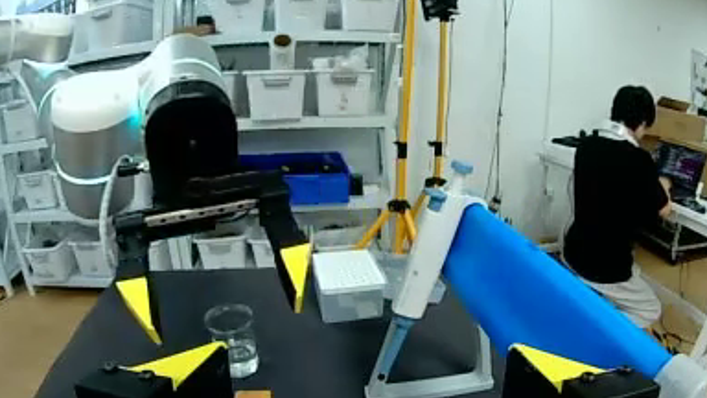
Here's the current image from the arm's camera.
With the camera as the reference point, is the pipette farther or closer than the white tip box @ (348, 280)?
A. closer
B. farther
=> A
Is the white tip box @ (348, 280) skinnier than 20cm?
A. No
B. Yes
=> B
